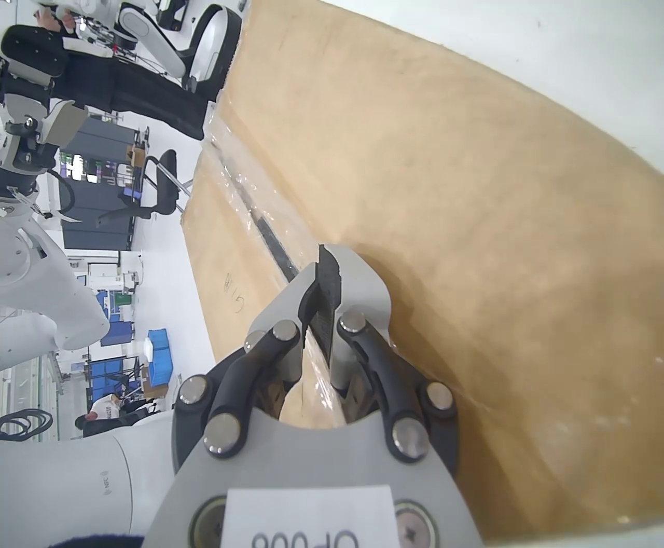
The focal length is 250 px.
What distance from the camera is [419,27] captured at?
0.237 metres

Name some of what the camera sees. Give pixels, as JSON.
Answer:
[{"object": "slit", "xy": [270, 240]}, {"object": "box", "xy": [440, 182]}]

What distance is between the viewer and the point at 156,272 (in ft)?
11.715

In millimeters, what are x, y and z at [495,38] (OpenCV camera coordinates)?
(144, -187, 185)

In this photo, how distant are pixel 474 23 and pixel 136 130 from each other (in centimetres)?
636.5

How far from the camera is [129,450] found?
440 millimetres

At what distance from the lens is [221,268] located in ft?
0.706

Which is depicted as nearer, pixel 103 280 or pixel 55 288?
pixel 55 288

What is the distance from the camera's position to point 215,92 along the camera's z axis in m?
1.773

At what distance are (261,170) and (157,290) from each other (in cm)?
412.0

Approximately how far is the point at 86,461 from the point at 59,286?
310 mm

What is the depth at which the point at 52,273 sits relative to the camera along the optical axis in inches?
14.09

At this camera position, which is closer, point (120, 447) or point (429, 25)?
point (429, 25)

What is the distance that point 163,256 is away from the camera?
3313mm

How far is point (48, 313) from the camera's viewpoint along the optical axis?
40.3cm

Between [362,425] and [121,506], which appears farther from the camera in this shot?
[121,506]

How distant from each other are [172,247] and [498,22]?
349.9 centimetres

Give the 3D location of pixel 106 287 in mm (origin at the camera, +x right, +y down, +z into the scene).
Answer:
(-4418, 484, 4933)
